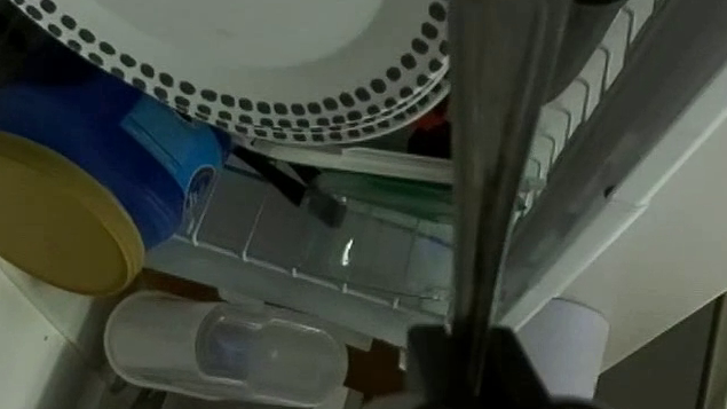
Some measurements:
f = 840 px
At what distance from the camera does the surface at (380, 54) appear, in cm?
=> 39.3
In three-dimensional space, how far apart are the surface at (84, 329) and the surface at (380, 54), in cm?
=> 72.2
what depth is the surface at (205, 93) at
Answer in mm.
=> 465
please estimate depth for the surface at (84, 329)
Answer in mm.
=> 989
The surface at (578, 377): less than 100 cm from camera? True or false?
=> true
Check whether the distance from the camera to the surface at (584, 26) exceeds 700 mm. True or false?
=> false
